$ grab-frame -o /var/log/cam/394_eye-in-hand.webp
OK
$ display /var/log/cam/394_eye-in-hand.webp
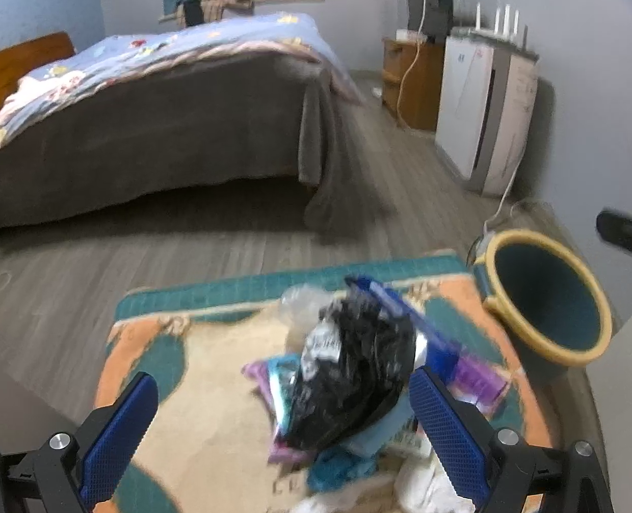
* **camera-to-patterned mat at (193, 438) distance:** 25.9 cm
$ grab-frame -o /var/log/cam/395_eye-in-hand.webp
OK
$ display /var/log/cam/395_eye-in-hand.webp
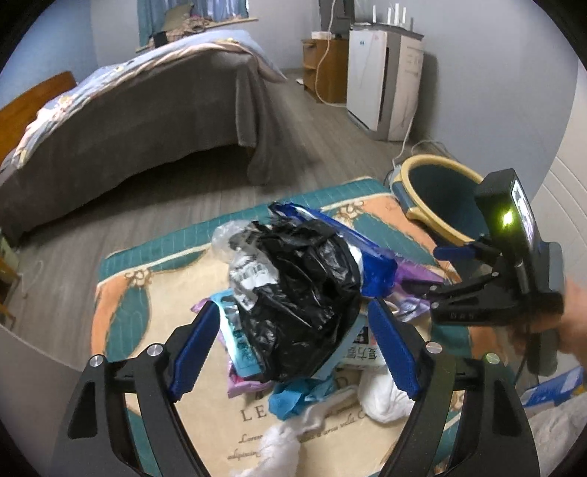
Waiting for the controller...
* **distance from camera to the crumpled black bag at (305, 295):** 12.1 cm
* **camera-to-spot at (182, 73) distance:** 49.9 cm
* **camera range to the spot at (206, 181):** 80.5 cm
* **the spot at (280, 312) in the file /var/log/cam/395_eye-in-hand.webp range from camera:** 11.9 cm
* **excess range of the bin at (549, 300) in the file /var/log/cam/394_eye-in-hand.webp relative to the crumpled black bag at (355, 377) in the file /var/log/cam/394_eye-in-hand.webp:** 29.3 cm
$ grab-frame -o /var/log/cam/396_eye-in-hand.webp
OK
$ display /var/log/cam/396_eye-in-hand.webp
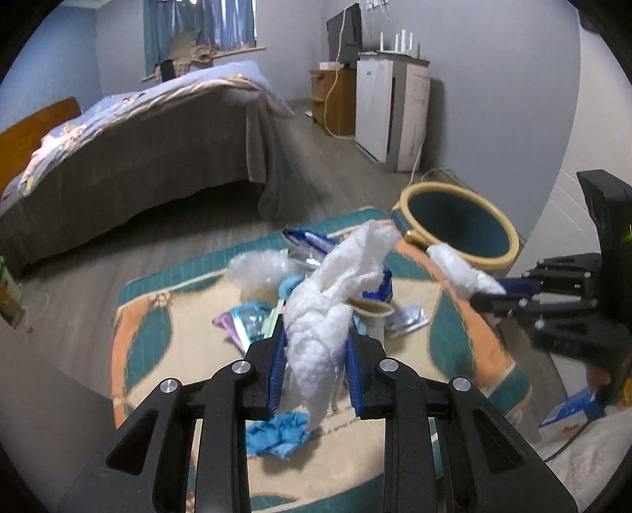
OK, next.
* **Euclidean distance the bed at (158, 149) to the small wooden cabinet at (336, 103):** 120.7 cm
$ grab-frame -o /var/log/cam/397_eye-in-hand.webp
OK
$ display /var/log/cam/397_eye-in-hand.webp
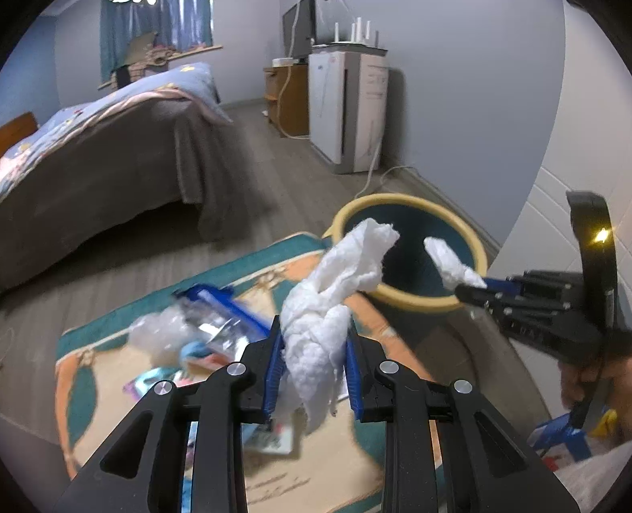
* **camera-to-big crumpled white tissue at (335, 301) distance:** 12.2 cm
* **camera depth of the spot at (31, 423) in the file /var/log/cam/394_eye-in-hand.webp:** 20.0 cm
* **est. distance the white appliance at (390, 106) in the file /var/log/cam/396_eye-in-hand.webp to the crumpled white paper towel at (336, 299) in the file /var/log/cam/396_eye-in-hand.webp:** 108.0 cm
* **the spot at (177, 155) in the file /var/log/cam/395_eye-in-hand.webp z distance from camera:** 67.8 cm
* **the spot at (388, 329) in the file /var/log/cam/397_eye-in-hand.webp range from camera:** 28.1 cm
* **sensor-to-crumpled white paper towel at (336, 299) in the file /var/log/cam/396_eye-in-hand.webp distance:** 12.1 cm
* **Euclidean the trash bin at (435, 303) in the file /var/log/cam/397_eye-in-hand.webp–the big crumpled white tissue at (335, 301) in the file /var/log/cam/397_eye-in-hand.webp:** 20.7 cm
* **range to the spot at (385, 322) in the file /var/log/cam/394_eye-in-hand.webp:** 23.2 cm
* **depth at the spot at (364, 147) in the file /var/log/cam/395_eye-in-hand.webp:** 94.7 cm
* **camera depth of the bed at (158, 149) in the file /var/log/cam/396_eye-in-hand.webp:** 62.0 cm
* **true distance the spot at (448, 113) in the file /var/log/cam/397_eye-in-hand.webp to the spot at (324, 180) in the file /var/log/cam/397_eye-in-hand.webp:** 59.0 cm
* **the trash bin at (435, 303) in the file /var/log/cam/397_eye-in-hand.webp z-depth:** 27.4 cm
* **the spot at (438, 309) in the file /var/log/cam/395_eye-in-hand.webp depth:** 15.2 cm
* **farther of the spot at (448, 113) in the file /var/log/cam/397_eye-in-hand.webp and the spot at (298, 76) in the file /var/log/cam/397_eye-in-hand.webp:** The spot at (298, 76) in the file /var/log/cam/397_eye-in-hand.webp
